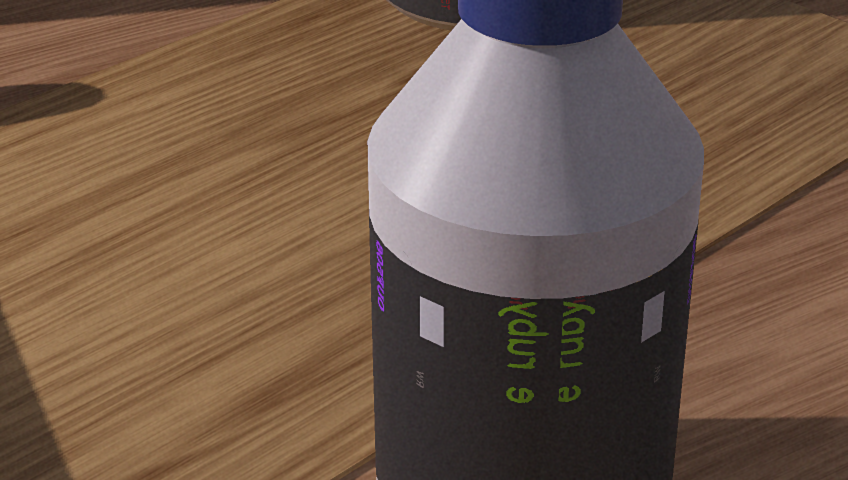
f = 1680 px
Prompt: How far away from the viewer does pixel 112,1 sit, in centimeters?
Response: 59.8 cm

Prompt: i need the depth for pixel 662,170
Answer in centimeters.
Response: 30.4 cm

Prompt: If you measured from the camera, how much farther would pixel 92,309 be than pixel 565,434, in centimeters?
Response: 11.7 cm

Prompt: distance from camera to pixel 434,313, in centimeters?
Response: 31.2 cm

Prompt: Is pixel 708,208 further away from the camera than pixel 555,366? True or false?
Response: true

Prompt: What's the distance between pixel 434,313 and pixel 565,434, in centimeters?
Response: 3.5 cm

